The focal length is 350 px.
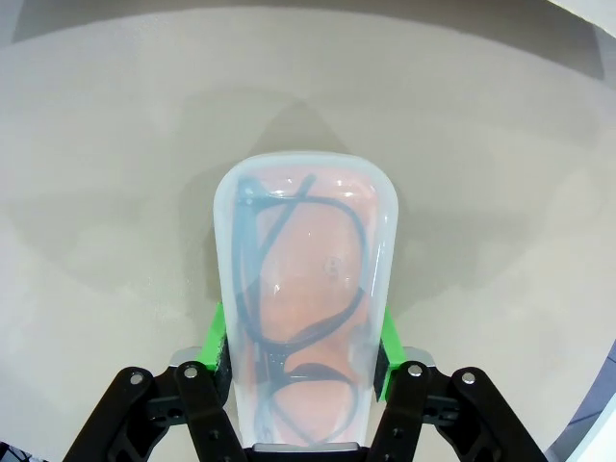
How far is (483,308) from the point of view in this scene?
16.1cm

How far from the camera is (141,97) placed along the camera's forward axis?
4.66 inches

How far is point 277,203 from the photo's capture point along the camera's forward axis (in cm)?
10.9

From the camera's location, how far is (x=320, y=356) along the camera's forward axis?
4.66 inches

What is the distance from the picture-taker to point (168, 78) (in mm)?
117

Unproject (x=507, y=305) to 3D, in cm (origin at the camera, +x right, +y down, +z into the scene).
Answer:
(10.6, 3.7, 16.2)

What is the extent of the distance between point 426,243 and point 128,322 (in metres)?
0.145

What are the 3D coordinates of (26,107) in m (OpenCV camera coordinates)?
(-0.129, -0.059, 0.113)

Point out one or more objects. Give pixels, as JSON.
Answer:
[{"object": "glasses case", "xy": [303, 261]}]

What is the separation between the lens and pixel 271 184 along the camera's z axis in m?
0.108

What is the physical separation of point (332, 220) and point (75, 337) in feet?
0.498

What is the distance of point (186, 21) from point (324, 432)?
0.566ft

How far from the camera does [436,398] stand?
0.301ft

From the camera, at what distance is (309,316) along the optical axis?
11.5 centimetres

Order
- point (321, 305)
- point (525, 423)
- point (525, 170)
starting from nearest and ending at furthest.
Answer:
point (321, 305), point (525, 170), point (525, 423)

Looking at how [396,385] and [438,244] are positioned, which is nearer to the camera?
[396,385]

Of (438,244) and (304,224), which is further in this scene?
(438,244)

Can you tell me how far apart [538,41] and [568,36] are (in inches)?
0.94
